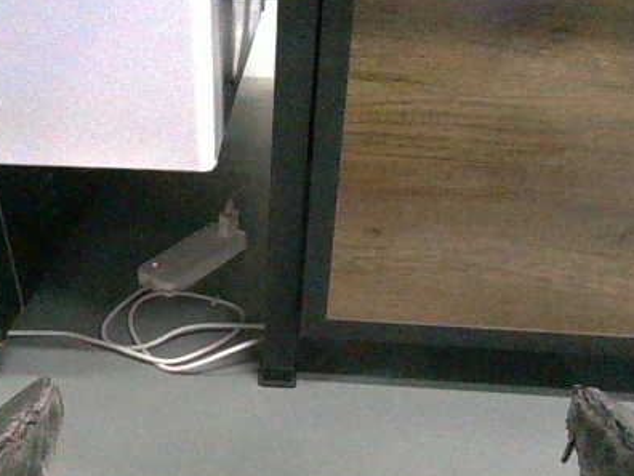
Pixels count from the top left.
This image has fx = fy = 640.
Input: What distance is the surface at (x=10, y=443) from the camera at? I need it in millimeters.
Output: 77 mm from the camera.
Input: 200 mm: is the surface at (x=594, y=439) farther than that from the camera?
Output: nope
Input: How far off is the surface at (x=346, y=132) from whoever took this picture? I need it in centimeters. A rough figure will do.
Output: Close to 67 cm.
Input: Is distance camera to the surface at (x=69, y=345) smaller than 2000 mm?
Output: yep
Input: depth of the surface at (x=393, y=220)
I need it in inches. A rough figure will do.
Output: Estimated at 29 in.
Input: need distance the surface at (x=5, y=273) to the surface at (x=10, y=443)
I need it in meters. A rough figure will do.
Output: The distance is about 0.84 m.
